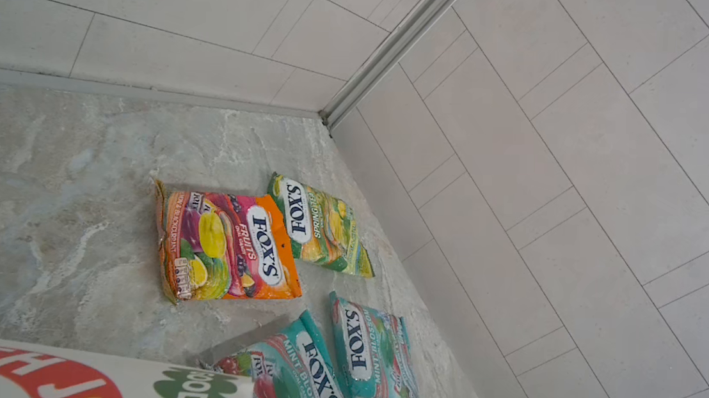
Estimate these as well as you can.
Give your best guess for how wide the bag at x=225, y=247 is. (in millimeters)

around 156 mm

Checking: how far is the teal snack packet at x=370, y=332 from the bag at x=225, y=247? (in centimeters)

around 23.4 cm

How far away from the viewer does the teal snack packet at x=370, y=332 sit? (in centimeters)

around 60.9 cm

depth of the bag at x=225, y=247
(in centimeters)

around 48.5 cm

